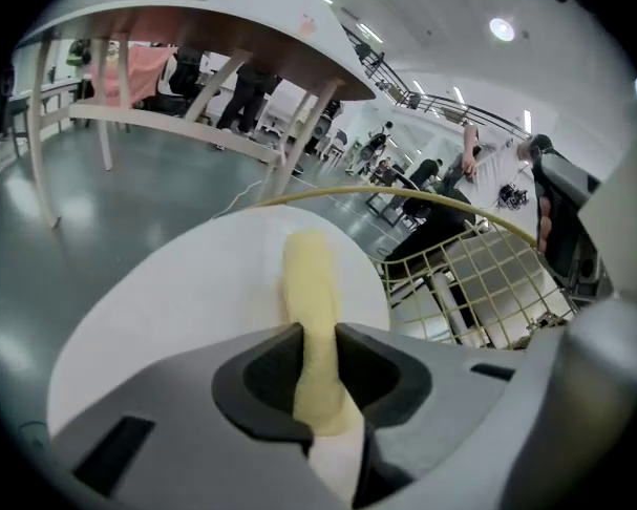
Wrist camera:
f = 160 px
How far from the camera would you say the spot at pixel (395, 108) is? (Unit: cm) 395.0 cm
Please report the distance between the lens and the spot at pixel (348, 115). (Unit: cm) 301.0 cm
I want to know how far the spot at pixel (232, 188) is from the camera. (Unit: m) 0.958 m
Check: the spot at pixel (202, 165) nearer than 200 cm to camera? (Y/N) Y
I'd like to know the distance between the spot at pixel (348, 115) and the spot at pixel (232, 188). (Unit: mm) 3823 mm
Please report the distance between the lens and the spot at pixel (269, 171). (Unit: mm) 756 mm
